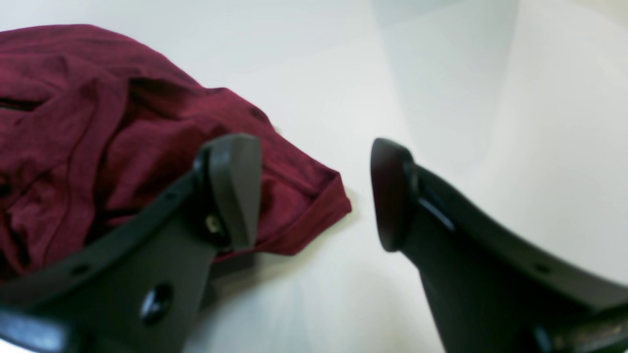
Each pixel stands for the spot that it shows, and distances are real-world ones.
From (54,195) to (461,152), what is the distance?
266 mm

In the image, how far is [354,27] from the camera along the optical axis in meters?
0.255

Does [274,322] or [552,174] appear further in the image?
[552,174]

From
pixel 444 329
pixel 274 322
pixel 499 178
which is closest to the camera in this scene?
pixel 444 329

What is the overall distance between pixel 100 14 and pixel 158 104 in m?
0.159

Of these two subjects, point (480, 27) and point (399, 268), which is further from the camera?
point (480, 27)

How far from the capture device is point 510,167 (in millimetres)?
220

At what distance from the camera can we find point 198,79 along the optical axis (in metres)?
0.217

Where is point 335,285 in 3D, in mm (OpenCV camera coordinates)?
(13, 71, 176)

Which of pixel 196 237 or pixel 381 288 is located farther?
pixel 381 288

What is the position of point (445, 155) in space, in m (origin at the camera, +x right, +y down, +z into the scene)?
(0.106, -0.017, 0.217)

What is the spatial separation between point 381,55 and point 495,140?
12.3cm

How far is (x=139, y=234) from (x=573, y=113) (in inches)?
13.60

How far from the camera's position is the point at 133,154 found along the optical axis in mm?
142

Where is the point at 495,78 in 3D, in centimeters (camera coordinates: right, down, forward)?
(17.0, -9.3, 25.1)

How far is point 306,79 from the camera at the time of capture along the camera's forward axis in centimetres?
22.8

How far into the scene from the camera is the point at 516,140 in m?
0.229

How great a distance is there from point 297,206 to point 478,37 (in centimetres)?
25.3

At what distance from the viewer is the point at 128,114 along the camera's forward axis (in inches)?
5.74

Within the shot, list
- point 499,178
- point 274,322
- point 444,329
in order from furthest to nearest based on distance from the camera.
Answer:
point 499,178 → point 274,322 → point 444,329

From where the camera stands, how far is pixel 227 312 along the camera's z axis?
165 mm

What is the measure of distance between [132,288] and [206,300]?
12.2cm

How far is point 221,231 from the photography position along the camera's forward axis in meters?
0.090
